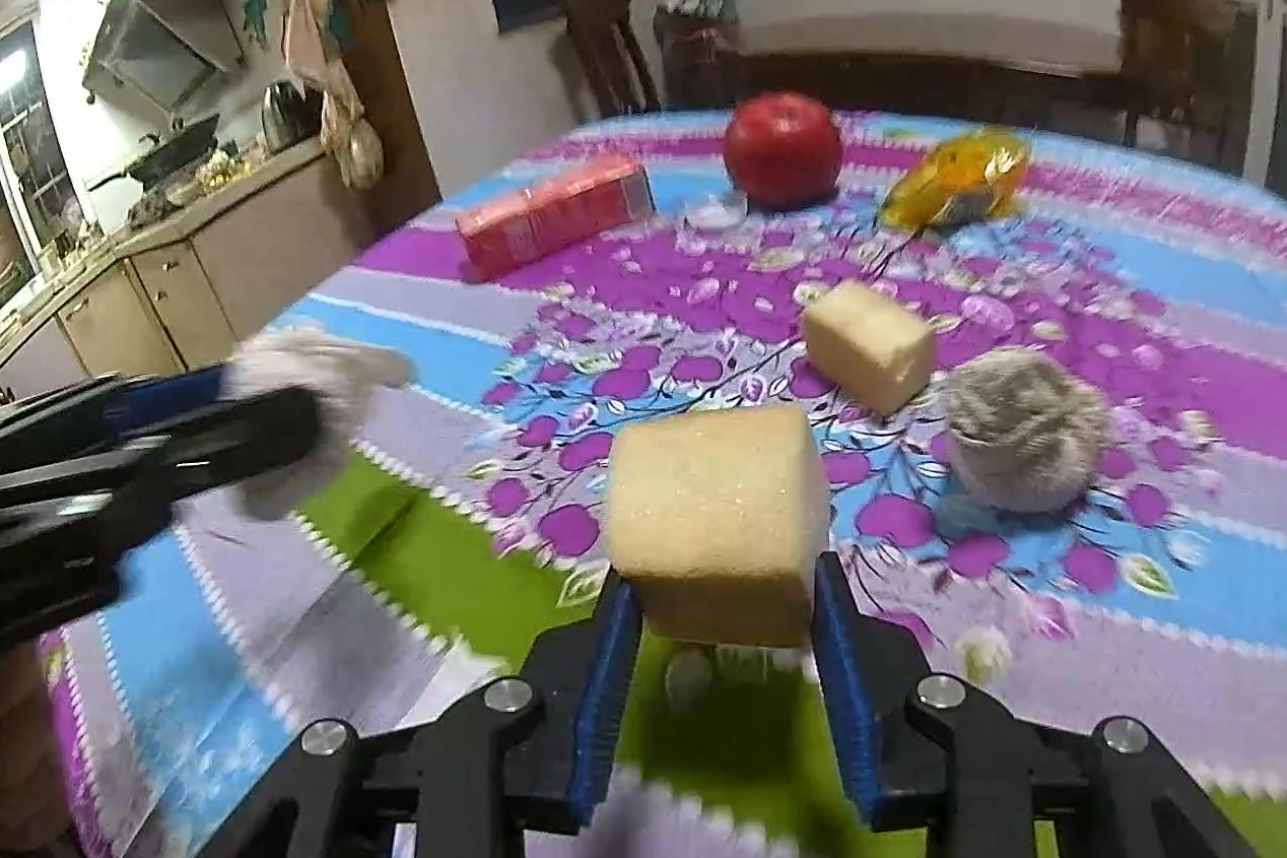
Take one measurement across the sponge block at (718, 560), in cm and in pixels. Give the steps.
True size ~ 4.5 cm
Opposite edges: (718, 410), (718, 643)
Size in pixels = 643 - 410 = 233 px
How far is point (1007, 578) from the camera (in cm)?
16.8
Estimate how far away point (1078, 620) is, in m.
0.152
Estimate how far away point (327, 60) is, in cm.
104.6
